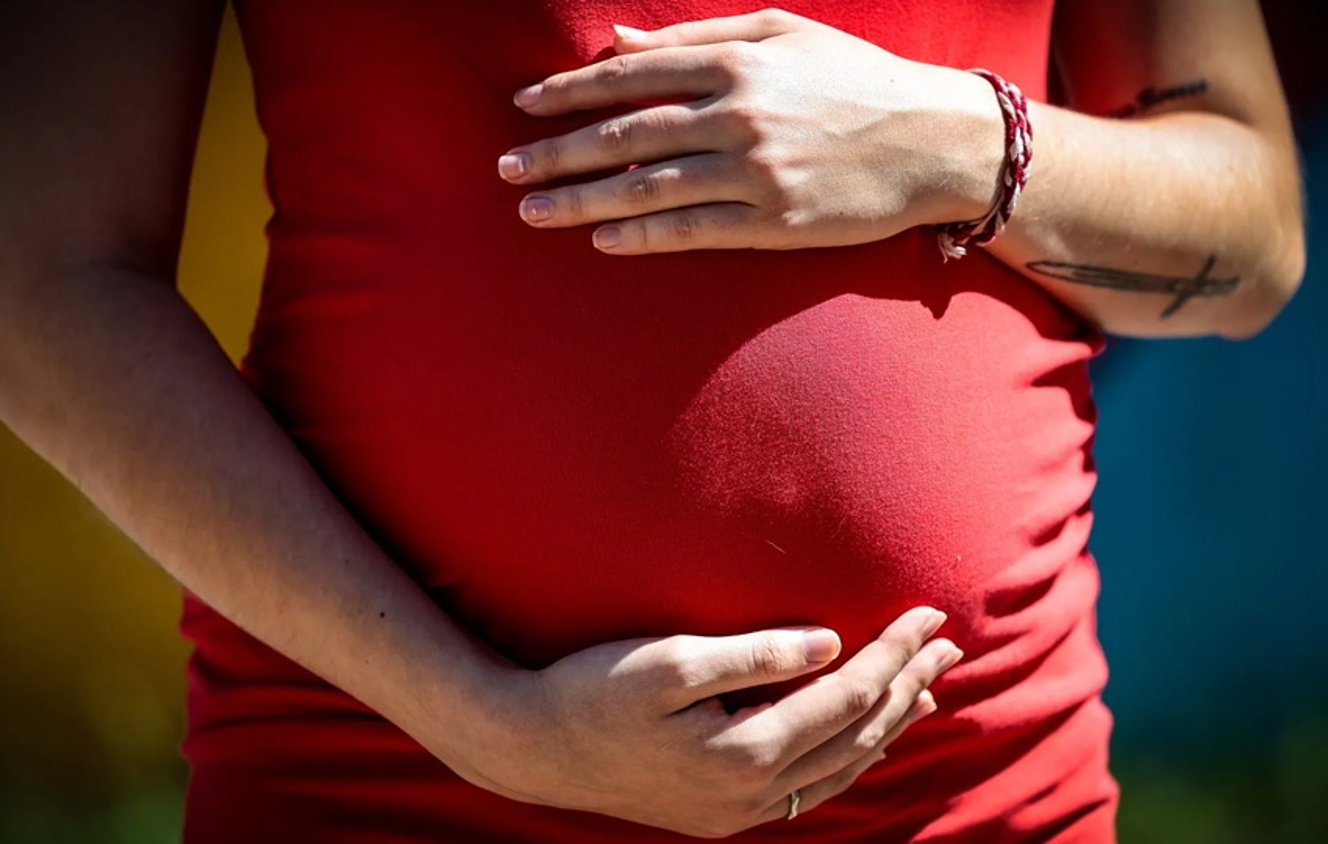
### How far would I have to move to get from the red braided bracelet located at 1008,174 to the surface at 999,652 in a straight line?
16.3 cm

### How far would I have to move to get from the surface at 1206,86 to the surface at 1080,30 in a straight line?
5.6 cm

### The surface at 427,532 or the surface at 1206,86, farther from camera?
the surface at 1206,86

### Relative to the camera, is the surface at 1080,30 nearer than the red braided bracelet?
no

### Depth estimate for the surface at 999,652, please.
61.0 cm

